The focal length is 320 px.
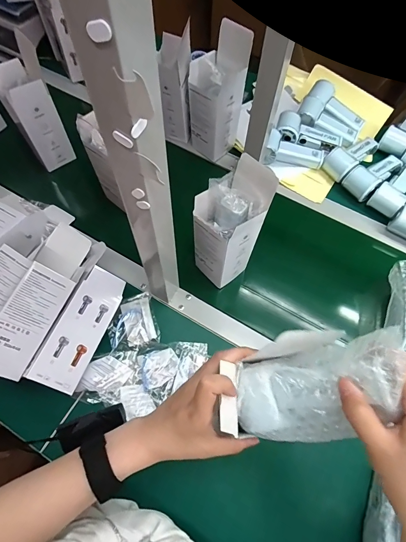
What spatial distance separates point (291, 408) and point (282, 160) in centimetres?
56.6

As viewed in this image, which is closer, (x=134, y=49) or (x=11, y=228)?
(x=134, y=49)

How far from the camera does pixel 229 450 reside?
30.8 cm

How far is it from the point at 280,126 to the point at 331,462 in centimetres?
65.0

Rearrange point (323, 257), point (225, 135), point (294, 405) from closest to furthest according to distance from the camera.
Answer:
1. point (294, 405)
2. point (225, 135)
3. point (323, 257)

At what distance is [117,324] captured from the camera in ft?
1.869

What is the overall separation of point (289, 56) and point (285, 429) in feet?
1.690

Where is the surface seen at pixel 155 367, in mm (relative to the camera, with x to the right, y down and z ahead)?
(-79, 161, 532)

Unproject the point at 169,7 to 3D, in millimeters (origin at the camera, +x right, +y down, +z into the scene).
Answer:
(-70, -546, 663)

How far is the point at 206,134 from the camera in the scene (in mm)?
690

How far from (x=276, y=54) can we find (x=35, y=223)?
1.618 feet

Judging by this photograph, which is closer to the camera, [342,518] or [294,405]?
[294,405]

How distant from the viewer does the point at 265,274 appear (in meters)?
0.871

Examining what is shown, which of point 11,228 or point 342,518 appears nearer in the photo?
point 342,518

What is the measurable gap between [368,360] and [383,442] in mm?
56

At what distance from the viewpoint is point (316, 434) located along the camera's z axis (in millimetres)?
273

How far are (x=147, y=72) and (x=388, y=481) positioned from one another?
0.324 m

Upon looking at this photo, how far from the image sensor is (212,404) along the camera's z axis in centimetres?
28.0

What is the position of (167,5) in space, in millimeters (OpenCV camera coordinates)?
(-72, -547, 660)

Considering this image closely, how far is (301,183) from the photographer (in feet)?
2.345

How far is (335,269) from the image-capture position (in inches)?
30.27

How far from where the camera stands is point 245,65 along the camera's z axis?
1.887 feet

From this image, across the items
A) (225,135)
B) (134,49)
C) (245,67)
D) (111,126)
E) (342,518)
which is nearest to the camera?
(134,49)
